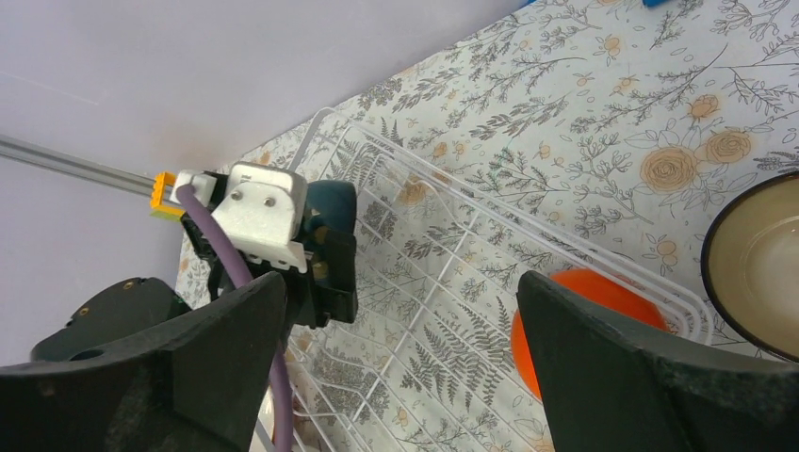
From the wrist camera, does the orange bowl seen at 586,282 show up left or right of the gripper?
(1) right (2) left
(1) right

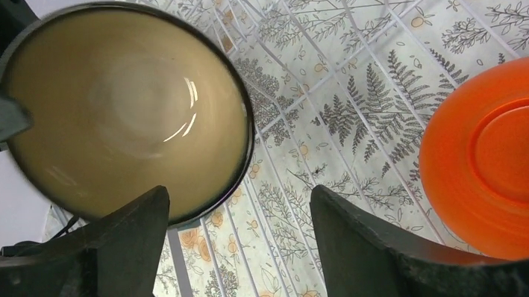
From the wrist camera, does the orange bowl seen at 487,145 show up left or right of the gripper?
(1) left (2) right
(2) right

